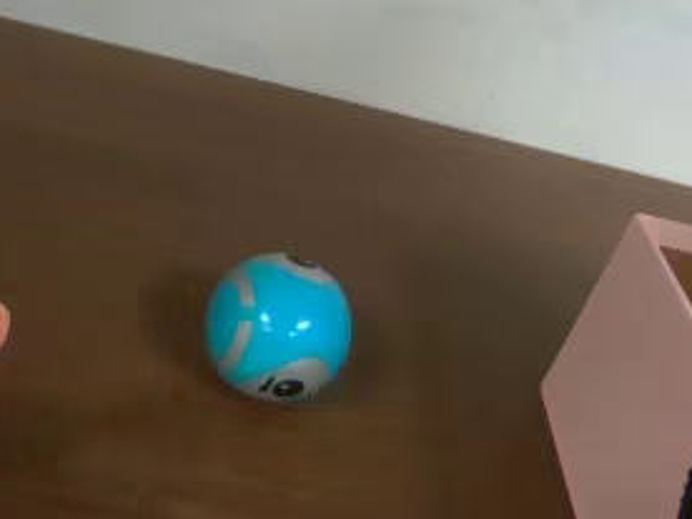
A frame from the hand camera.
From the viewpoint of this photo, pixel (322, 56) is 60 cm away.
Measured from the camera, the closer of pixel (525, 31) and pixel (680, 467) is pixel (680, 467).
Of pixel (83, 472) and pixel (61, 11), the camera is farther from pixel (61, 11).
The depth of pixel (492, 274) is 47 cm.
Seen from the camera, pixel (292, 231) lies at a depth of 45 cm.
The 3D distance between pixel (61, 11) and pixel (322, 56) comes to 20 cm.
Pixel (83, 472) and pixel (525, 31) are 45 cm apart.
